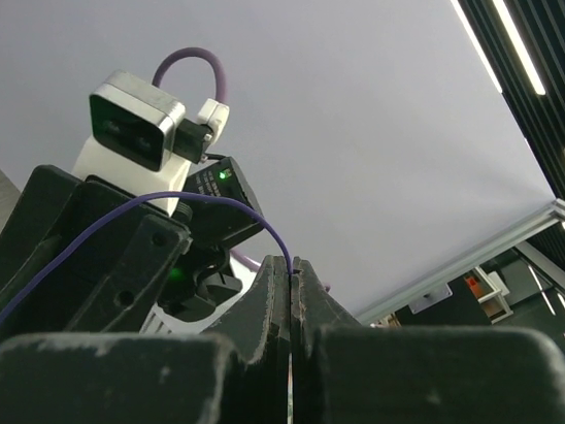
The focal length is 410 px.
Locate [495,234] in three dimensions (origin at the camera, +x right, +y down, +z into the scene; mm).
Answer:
(478, 51, 888)

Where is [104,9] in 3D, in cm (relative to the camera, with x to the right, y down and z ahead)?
(-34.2, -38.8, 77.9)

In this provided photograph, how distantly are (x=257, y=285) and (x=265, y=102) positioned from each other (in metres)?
0.757

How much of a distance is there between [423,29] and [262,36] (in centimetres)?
31.2

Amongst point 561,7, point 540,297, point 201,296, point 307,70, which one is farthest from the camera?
point 540,297

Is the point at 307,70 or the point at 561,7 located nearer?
the point at 307,70

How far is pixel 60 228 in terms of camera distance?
0.208m

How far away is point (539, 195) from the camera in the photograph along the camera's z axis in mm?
855

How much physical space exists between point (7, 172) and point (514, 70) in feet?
11.567

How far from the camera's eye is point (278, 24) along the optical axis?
30.52 inches

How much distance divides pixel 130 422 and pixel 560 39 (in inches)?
131.78

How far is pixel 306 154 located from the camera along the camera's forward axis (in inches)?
33.54

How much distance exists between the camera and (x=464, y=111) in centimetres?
80.8

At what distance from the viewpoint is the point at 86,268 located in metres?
0.210

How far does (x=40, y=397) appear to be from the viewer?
31mm

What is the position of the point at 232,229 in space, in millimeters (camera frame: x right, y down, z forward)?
(-37, 13, 304)

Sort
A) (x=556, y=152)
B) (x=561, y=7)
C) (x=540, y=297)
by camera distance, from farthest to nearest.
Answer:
(x=540, y=297) → (x=556, y=152) → (x=561, y=7)

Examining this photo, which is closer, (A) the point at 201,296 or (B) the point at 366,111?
(A) the point at 201,296

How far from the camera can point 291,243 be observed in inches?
36.14

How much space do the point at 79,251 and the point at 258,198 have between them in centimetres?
67.9

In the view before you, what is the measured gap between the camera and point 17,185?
0.861 m

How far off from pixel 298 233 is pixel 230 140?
0.825ft
